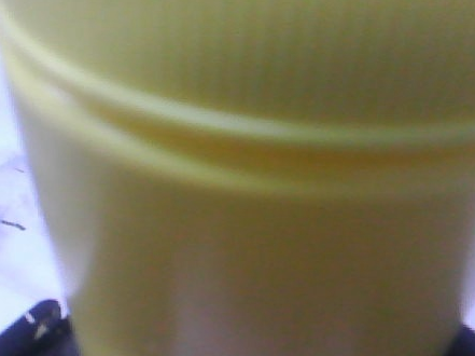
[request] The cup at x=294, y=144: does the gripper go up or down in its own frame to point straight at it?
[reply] It's up in the gripper's frame.
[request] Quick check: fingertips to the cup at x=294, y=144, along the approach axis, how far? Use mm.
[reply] Roughly 7 millimetres ahead of the tips.
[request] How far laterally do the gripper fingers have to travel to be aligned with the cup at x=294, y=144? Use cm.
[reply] 1.3 centimetres right, approximately.
